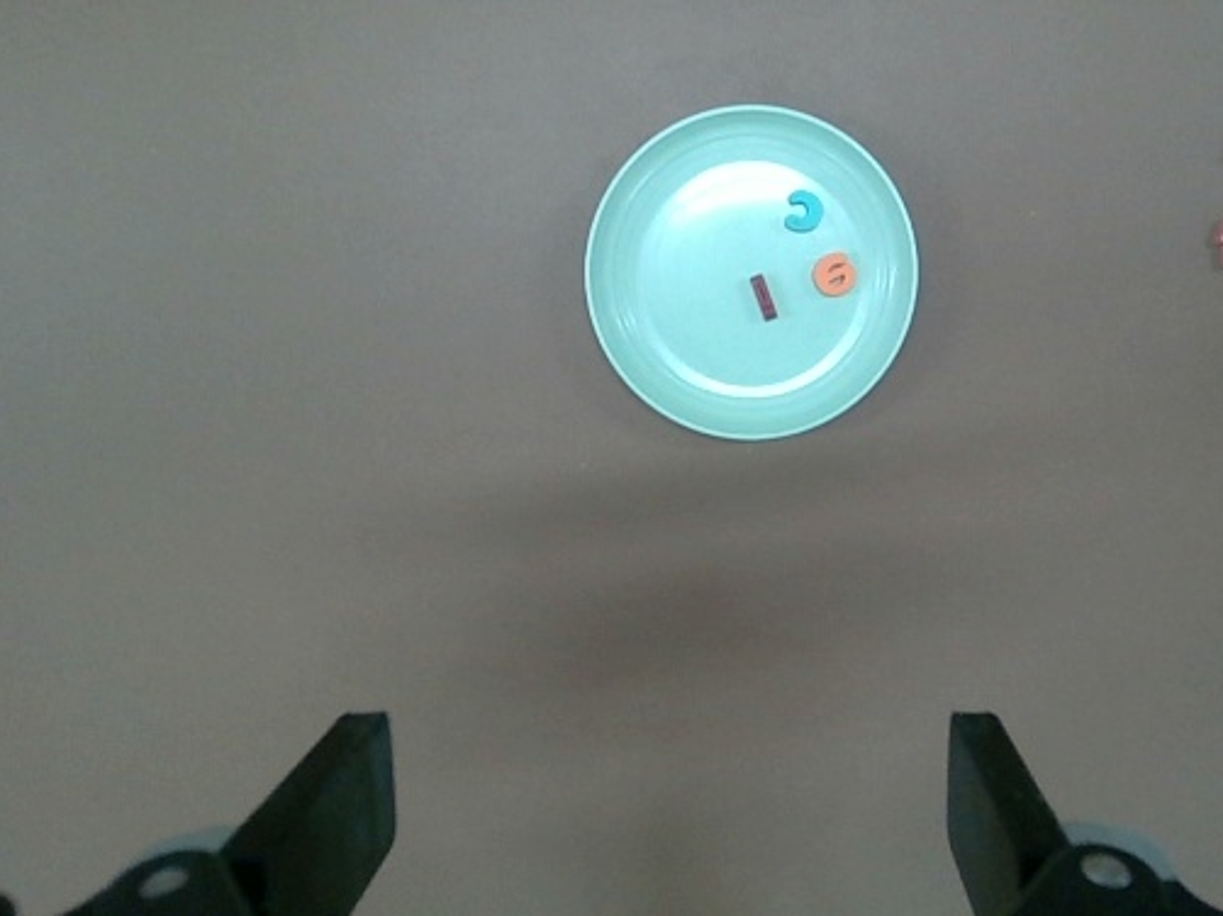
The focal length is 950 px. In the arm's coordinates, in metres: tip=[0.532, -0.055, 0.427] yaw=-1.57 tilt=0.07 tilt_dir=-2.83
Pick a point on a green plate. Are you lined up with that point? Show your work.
Green plate: at (717, 327)
Spot straight below the gripper: (701, 368)
Gap right in the image: about 0.010 m
Gap up in the image: about 0.025 m
Image right, in the arm's axes = (cos(yaw), sin(yaw)) = (cos(-1.57), sin(-1.57)) = (0.001, -1.000)
Image up, in the arm's axes = (-sin(yaw), cos(yaw)) = (1.000, 0.001)
Move = gap right * image right + gap up * image up = 0.010 * (0.001, -1.000) + 0.025 * (1.000, 0.001) = (0.025, -0.010) m
Target = tip + move = (0.532, -0.055) + (0.025, -0.010) = (0.557, -0.065) m
Length of the move = sqrt(0.025^2 + (-0.010)^2) = 0.027 m
Lined up (within 0.02 m)? 0.027 >= 0.02, so no
